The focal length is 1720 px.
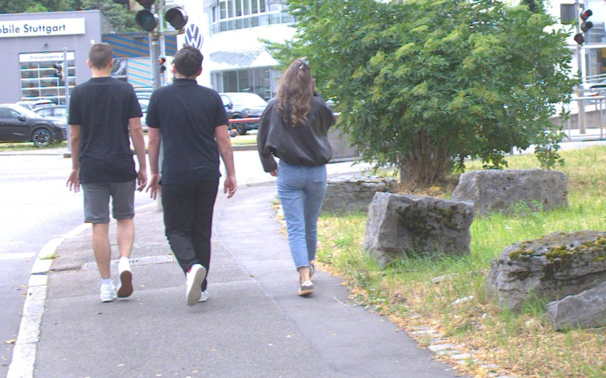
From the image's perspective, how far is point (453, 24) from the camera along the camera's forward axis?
64.7 feet

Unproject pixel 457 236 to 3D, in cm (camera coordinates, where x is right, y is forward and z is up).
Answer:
(112, 1234, -34)

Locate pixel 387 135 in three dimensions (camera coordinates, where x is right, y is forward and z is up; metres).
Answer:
(0.98, 19.78, 0.61)

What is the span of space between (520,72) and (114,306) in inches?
338

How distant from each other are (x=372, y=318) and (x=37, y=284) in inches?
179

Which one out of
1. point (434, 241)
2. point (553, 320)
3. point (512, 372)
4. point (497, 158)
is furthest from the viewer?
point (497, 158)

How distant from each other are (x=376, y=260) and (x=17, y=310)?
9.00 ft

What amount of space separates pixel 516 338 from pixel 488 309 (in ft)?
2.70

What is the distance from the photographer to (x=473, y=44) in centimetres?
1918

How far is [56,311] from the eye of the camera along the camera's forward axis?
12.2m

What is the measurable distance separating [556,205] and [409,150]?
376cm

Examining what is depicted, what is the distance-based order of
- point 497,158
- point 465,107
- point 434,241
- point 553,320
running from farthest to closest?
point 497,158 → point 465,107 → point 434,241 → point 553,320

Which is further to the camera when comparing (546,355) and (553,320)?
(553,320)

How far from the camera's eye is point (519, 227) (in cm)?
1510

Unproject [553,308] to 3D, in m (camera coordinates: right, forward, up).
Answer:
(1.45, 9.94, -0.69)

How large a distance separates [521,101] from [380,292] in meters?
7.95

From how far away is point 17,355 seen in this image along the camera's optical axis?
10.7 m

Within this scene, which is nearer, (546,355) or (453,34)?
(546,355)

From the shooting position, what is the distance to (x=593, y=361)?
8801 millimetres

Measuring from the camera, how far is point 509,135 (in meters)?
20.2

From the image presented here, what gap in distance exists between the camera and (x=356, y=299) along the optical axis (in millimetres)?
11622

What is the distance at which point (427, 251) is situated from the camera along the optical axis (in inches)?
483
